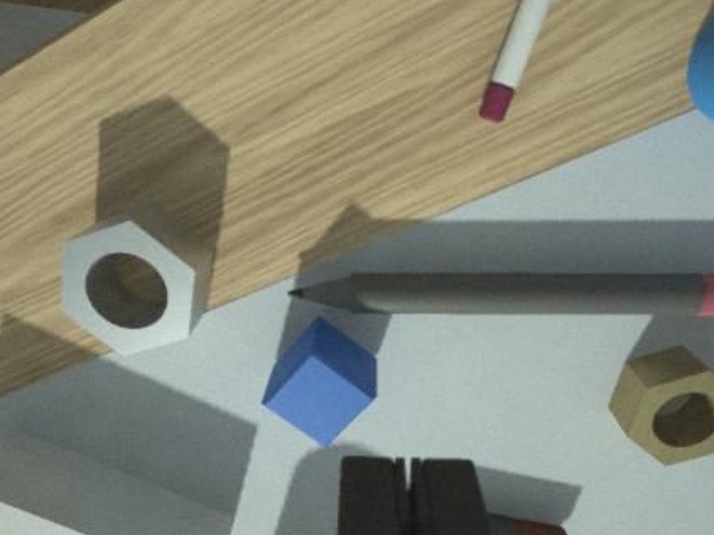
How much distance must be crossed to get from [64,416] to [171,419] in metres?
0.040

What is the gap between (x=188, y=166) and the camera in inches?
6.75

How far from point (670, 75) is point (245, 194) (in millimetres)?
126

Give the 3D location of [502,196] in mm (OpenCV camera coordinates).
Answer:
(44, -21, 171)

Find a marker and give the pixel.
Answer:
(535,294)

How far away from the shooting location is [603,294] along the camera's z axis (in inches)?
6.61

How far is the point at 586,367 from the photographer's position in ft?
0.626

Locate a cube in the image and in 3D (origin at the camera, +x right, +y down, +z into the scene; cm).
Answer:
[323,382], at (-1.0, 3.5, 16.7)

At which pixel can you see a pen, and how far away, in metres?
(535, 0), 0.147 metres

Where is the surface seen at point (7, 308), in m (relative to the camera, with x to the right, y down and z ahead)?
(-0.120, 0.014, 0.190)

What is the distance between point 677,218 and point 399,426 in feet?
0.372

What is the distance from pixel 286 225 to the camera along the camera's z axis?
177mm

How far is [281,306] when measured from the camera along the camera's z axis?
0.612 feet

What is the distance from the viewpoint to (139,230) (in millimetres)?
157

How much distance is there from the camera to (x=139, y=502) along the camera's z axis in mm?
205

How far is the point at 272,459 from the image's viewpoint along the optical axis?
209 millimetres

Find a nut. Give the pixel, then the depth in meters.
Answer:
(687,422), 0.189 meters

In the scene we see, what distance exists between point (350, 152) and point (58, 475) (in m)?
0.155
